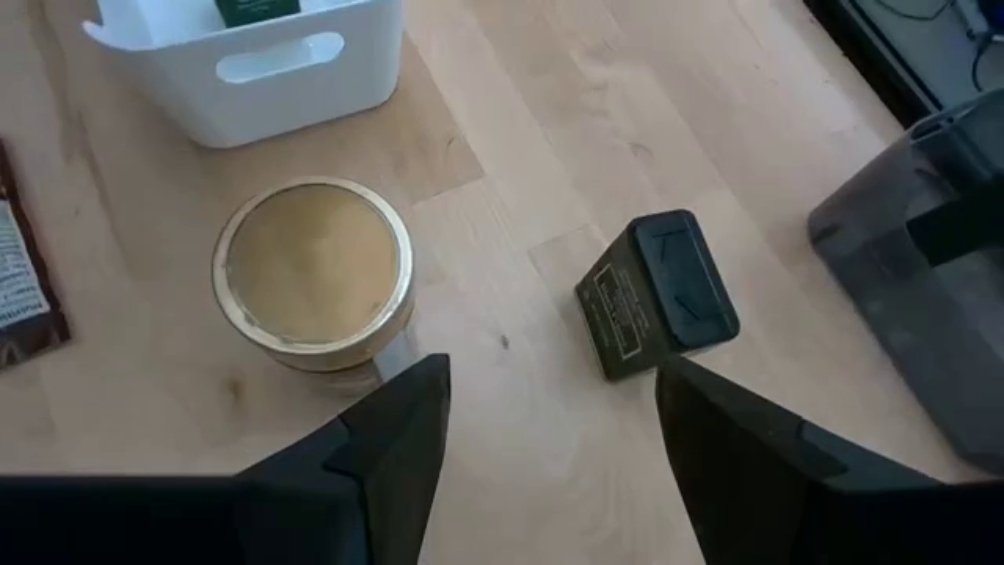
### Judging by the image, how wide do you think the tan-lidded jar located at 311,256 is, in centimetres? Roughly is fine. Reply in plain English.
A grasp on the tan-lidded jar located at 311,256 requires a jaw opening of about 6 centimetres.

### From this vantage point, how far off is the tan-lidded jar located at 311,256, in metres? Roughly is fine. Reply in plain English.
The z-distance from the camera to the tan-lidded jar located at 311,256 is 0.15 metres.

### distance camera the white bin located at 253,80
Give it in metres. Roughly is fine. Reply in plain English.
Looking through the camera, the white bin located at 253,80 is about 0.24 metres away.

